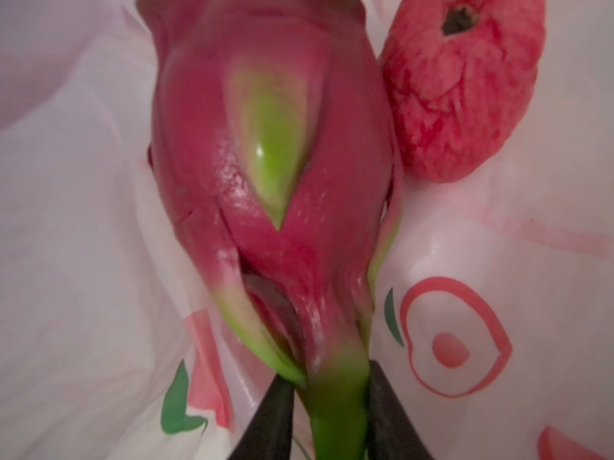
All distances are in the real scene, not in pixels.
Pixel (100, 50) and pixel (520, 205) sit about twenty-nine centimetres from each other.
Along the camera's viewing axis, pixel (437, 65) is seven centimetres out.
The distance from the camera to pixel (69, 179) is eighteen centimetres.
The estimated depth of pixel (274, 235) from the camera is six centimetres.
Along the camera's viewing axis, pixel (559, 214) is eleven centimetres out.
